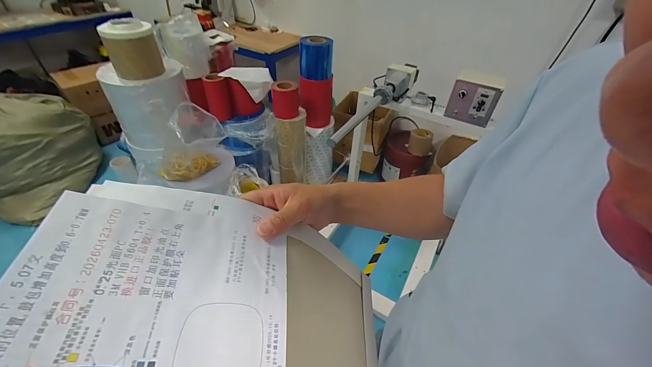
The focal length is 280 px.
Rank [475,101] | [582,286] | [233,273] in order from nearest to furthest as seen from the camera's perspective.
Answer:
[582,286], [233,273], [475,101]

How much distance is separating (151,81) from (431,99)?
44.76 inches

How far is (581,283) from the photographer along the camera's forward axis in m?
0.180

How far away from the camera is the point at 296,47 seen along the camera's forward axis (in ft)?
6.237

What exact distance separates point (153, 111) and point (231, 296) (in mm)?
1221

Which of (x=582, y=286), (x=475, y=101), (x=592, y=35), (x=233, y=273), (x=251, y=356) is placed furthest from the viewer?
(x=592, y=35)

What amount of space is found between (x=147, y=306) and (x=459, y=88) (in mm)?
1176

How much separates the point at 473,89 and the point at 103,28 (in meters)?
1.324

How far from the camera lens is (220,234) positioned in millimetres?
287

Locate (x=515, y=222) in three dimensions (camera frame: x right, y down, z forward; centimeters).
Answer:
(15.7, 3.3, 23.0)

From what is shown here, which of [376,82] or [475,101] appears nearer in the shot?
[475,101]

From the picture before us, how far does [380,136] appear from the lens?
5.945 ft

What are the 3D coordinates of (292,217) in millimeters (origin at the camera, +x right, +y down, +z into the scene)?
(-38, 39, 316)

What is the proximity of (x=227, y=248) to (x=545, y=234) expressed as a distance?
0.274 meters

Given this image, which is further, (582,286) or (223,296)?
(223,296)

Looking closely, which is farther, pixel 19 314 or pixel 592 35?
pixel 592 35

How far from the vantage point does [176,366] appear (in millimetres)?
211

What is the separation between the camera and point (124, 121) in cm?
120.6

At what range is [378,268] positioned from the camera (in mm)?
1567

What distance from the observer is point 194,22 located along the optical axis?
1312 mm

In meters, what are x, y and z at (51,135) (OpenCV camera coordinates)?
(-1.562, -0.271, 1.585)

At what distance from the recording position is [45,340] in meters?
0.188

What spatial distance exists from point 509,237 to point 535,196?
3.9 centimetres
